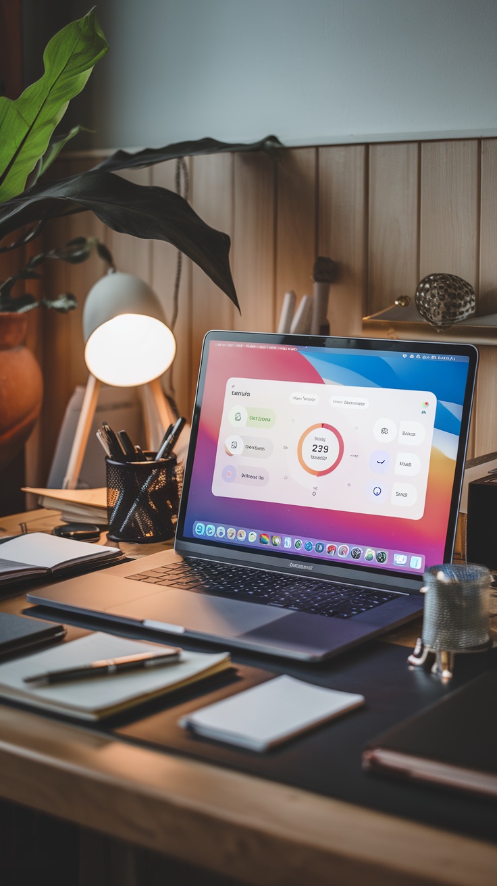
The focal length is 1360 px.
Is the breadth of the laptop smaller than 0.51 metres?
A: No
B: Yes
B
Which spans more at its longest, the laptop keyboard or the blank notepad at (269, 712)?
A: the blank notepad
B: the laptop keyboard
B
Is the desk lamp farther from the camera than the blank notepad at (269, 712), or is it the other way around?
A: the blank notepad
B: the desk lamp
B
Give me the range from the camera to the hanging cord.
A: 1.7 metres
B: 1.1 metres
A
